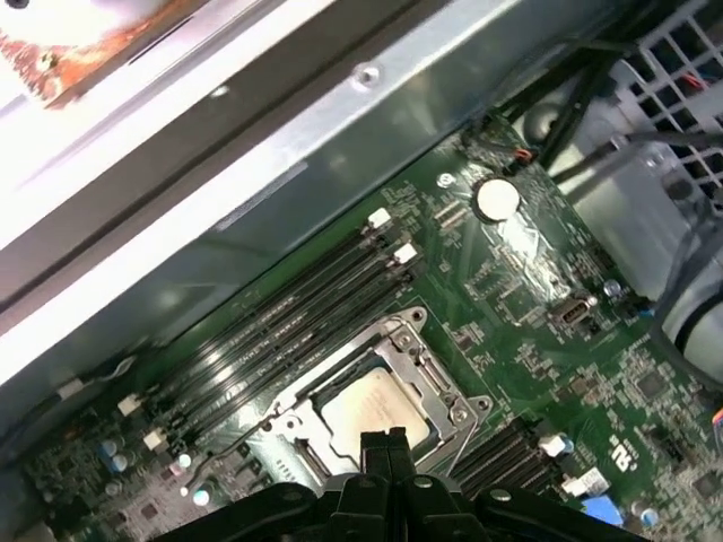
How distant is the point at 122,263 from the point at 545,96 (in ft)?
0.78

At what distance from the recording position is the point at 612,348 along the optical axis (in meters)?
0.23

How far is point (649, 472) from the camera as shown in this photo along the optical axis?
22.5 cm

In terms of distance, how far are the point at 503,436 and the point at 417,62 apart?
19.5 cm

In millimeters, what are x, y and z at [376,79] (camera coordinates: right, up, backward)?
(3, 34, -77)

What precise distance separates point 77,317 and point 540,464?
0.22m

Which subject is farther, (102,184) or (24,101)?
(24,101)

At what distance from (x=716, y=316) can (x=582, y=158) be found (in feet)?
0.37

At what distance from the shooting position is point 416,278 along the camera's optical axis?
0.739 feet

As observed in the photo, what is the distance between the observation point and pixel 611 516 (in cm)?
21.7

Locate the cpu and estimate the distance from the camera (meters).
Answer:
(367,401), 0.217 meters

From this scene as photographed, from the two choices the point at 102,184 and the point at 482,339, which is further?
the point at 482,339

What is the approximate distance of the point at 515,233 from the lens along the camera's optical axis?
0.23 m

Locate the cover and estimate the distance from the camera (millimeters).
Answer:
(418,359), 220 millimeters

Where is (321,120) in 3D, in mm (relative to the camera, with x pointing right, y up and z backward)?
(-6, 27, -77)

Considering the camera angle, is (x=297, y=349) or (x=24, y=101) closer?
(x=297, y=349)

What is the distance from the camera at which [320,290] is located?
22.4 centimetres

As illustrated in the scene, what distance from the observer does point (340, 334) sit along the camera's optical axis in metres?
0.22

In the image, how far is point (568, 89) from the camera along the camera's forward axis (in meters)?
0.24
